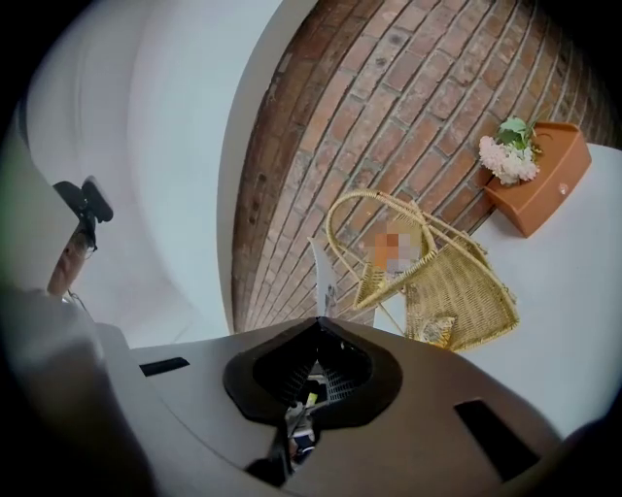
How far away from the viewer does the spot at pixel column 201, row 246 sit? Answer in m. 0.594 m
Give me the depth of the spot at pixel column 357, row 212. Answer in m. 0.404 m
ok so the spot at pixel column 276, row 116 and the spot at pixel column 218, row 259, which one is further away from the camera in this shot the spot at pixel column 218, row 259
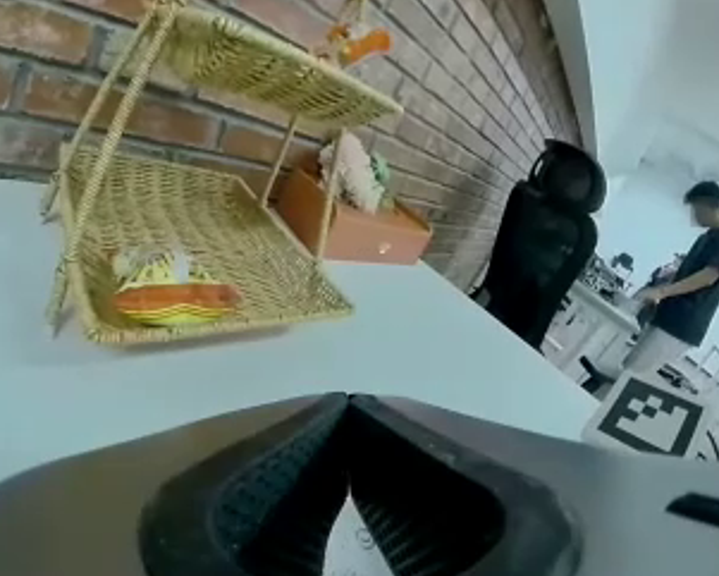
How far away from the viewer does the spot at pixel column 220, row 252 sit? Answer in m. 0.352 m
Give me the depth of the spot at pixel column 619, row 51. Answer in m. 1.029 m
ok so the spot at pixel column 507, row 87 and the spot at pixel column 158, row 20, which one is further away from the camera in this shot the spot at pixel column 507, row 87
